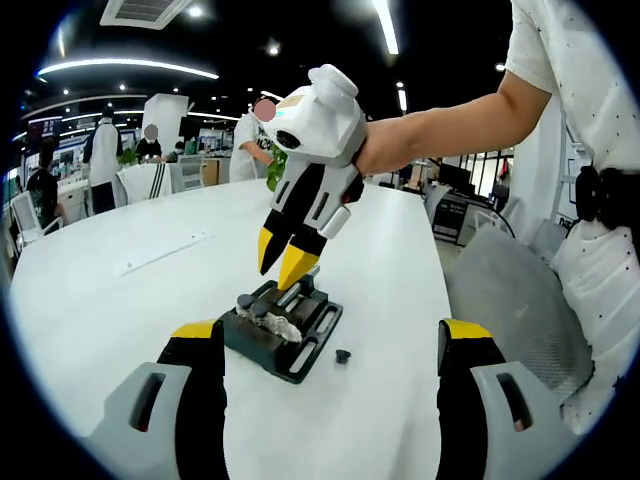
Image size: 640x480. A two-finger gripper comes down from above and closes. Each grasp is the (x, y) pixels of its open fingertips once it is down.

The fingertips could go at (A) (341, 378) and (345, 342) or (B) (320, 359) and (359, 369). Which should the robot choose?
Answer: A

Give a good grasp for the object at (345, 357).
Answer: [[340, 370], [343, 348]]

